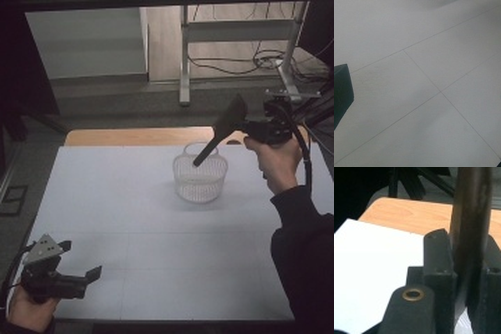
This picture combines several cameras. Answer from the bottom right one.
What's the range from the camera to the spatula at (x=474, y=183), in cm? Estimated at 7.3 centimetres.
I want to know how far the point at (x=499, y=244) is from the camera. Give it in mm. 416 millimetres, roughly.
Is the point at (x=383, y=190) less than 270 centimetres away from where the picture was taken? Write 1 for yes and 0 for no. 1
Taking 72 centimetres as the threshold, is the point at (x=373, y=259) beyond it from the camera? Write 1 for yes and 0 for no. 0
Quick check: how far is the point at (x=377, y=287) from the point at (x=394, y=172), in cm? Roughly 114.3 centimetres in a straight line.
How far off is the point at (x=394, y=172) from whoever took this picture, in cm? The point at (x=394, y=172) sits about 148.0 centimetres away.
